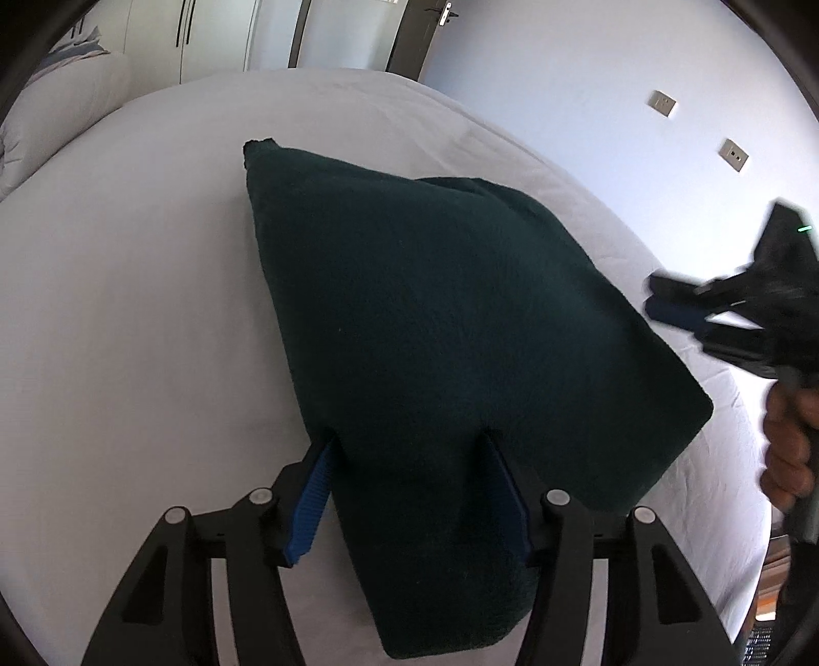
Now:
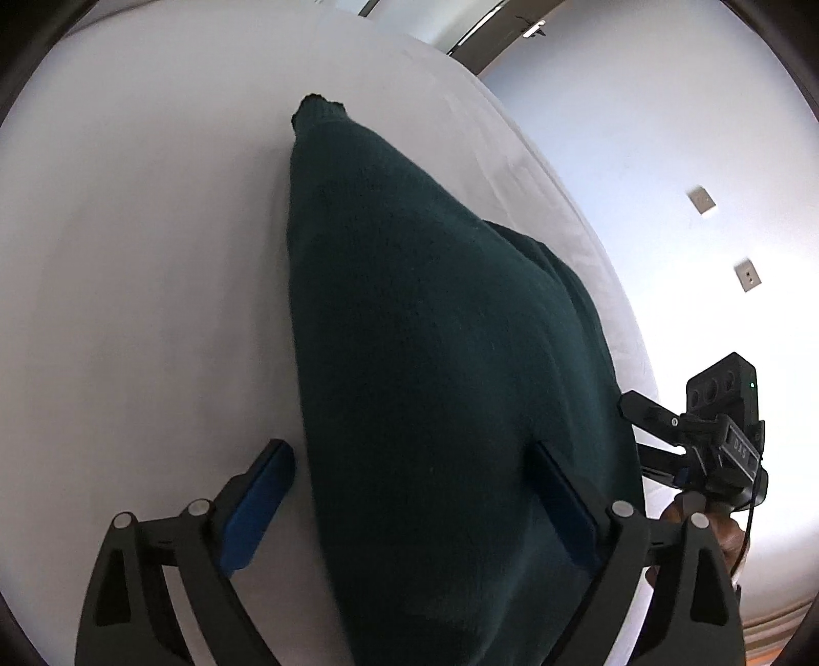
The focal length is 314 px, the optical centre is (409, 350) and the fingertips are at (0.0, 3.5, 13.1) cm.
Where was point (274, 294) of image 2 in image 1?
[259, 288]
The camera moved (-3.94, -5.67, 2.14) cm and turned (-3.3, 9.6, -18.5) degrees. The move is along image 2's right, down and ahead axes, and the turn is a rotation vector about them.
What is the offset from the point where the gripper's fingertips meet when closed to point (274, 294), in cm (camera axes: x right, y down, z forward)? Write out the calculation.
Same point in image 1: (259, 288)
Lens distortion: too large to triangulate
Depth ≈ 14.2 cm
Right of the camera ≈ -6.6 cm
Down from the camera ≈ -2.7 cm
From the fingertips = (right, down, depth) - fingertips = (-6.6, -2.7, 14.2) - (0.0, 3.5, 13.1) = (-6.6, -6.2, 1.1) cm
Between the fingers? no
